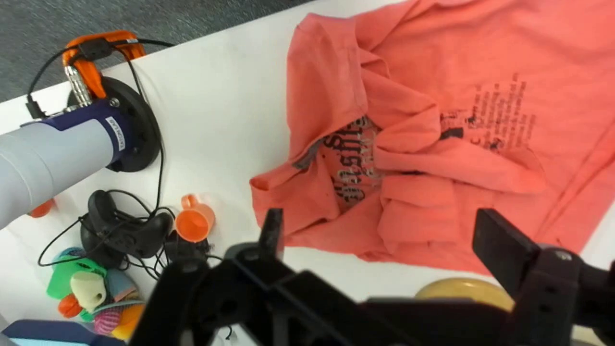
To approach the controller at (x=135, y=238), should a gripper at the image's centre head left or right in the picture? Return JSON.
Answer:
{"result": "left"}
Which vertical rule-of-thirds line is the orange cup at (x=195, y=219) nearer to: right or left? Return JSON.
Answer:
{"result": "left"}
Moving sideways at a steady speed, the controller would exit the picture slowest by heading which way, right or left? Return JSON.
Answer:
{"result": "right"}
